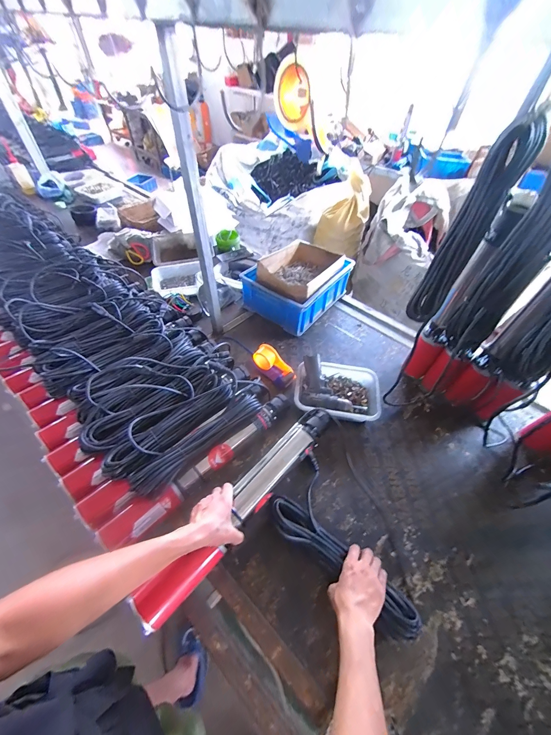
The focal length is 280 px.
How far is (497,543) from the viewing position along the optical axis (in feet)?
2.155

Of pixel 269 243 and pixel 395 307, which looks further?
pixel 269 243

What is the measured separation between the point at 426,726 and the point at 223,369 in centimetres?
79.7

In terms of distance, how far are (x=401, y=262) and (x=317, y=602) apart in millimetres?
1899

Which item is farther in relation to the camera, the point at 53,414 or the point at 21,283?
the point at 21,283

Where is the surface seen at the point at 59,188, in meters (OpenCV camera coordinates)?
(-1.445, -1.195, 1.850)

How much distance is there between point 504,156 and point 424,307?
0.268 m

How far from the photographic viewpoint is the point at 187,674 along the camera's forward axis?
1038 millimetres

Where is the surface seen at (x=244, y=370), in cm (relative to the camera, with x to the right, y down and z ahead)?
(-10.0, 1.0, 88.9)

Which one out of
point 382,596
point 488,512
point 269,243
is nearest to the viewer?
point 382,596

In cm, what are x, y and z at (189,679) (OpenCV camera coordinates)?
(-32.4, 117.2, 103.9)

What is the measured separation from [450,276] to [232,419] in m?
0.588

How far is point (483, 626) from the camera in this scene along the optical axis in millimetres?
563

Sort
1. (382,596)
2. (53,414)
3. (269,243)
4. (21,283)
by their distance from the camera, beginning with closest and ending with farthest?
(382,596), (53,414), (21,283), (269,243)

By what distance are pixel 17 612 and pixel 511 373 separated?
3.375 feet

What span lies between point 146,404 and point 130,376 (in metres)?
0.110

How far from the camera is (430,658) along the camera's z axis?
518 millimetres

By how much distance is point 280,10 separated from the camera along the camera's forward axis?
0.802 feet

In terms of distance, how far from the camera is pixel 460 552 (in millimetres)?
644

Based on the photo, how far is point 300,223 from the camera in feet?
7.649

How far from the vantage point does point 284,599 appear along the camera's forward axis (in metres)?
0.570

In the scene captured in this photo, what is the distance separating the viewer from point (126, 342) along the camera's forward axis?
863 millimetres

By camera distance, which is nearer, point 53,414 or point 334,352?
point 53,414
